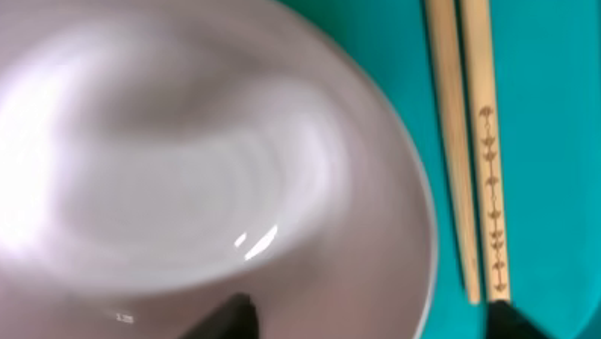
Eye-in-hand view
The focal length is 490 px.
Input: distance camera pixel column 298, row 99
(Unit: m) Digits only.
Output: 0.128
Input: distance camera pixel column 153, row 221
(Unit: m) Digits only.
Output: 0.141
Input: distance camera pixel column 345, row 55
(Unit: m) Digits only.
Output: 0.126
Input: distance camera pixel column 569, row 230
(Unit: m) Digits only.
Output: 0.152
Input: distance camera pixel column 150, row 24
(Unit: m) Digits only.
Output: 0.120
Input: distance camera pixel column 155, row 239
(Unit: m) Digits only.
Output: 0.143
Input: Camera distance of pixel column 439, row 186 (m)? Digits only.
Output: 0.144
